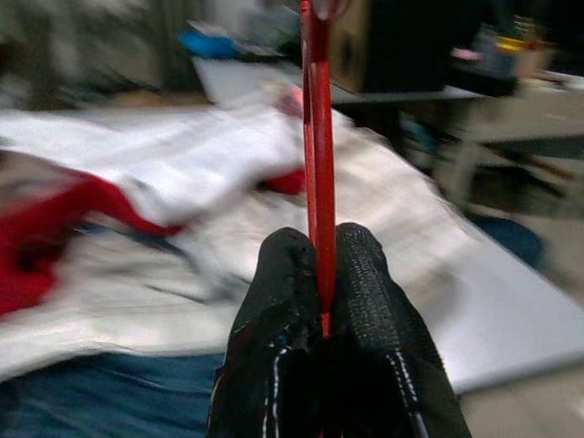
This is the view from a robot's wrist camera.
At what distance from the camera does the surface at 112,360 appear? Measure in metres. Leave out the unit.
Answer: 0.181
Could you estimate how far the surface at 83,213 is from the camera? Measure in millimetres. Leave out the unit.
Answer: 237
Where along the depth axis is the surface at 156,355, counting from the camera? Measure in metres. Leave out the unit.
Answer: 0.184
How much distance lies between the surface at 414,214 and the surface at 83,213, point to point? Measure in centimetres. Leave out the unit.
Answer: 21.5
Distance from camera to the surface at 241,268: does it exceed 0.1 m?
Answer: Yep
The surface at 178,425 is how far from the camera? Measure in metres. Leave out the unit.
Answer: 0.164
